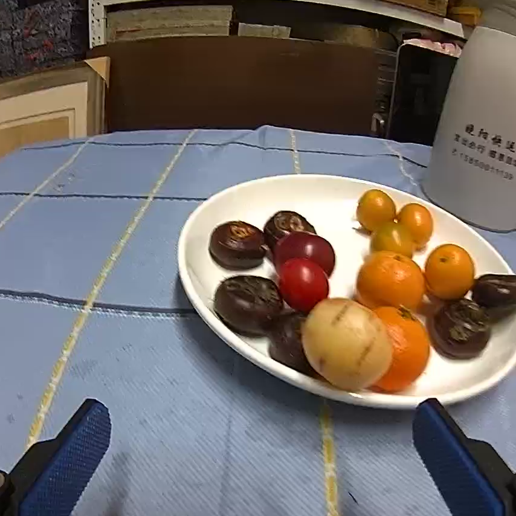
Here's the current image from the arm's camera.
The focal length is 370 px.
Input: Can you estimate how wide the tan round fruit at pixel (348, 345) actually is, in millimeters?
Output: 42 millimeters
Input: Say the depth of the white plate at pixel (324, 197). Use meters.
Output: 0.346 meters
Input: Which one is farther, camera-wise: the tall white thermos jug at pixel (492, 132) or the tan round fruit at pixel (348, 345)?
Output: the tall white thermos jug
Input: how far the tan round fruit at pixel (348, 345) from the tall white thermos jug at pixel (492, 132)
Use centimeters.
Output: 34.0 centimeters
